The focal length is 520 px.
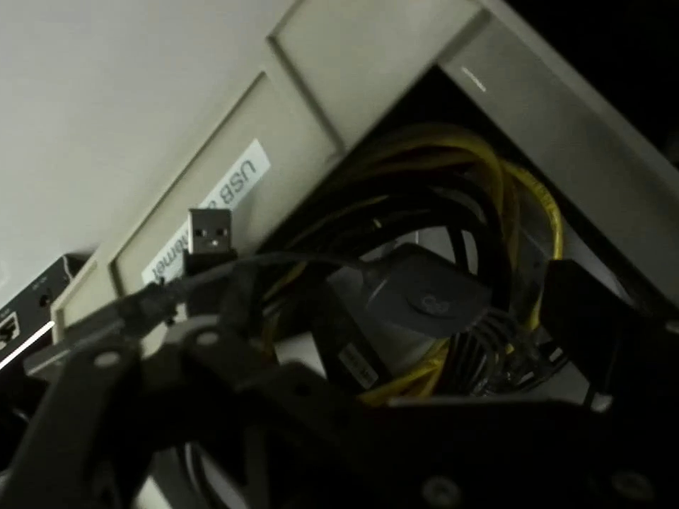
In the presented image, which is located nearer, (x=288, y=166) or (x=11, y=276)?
(x=288, y=166)

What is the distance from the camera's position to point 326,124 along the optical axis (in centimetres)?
16.8

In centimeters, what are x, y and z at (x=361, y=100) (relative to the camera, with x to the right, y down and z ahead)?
(0.7, -4.9, 16.4)

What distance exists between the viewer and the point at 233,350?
10.5 centimetres

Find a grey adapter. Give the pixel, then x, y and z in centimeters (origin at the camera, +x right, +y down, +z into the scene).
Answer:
[428, 290], at (3.4, 1.4, 20.1)

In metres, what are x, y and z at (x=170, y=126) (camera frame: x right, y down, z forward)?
(-0.077, -0.059, 0.237)

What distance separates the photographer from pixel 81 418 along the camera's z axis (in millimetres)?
86

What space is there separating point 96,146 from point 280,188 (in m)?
0.103

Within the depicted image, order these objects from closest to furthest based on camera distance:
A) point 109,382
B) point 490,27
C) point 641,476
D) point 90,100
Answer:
point 641,476
point 109,382
point 490,27
point 90,100

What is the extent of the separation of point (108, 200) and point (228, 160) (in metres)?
0.093

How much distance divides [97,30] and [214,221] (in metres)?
0.086

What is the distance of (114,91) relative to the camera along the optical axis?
0.695 ft

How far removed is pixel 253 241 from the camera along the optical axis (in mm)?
181

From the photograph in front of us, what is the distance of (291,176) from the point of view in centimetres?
17.4

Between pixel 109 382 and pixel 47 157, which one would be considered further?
pixel 47 157

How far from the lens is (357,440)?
0.078 metres

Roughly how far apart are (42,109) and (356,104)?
12.9cm

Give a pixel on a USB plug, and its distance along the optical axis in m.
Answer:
[209, 232], 0.178 m

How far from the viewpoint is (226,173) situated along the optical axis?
0.191 meters
